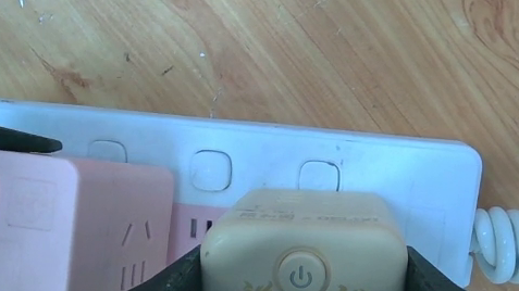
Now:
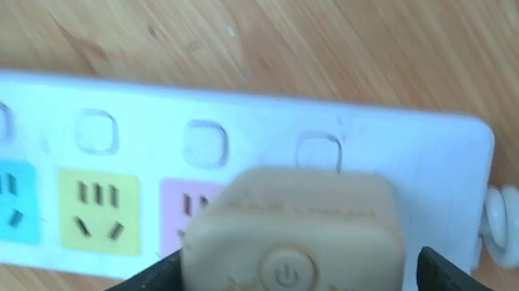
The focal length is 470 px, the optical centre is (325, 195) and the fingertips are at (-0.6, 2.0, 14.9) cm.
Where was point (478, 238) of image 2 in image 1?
[469, 256]
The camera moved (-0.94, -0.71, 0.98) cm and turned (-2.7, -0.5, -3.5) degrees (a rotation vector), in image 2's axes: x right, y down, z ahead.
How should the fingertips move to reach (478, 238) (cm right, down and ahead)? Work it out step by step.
Match in image 1: (469, 256)
Lens distortion: small
Without the rotation = (469, 256) rotated by (2.7, 0.5, 3.5) degrees = (469, 243)
Disparity in x = 469 - 478 = -9 px, too small to triangulate
Depth by eye: about 19.2 cm
Right of the camera = (x - centre x) * depth / focal length = (478 - 325) * 19.2 / 470 = 6.3 cm
Down from the camera = (y - centre y) * depth / focal length = (238 - 195) * 19.2 / 470 = 1.8 cm
From the fingertips = (right, down, depth) - fingertips = (6.3, 1.8, 19.2) - (-0.6, 2.0, 14.9) = (6.9, -0.2, 4.3) cm
Is that point where the fingertips would close? no
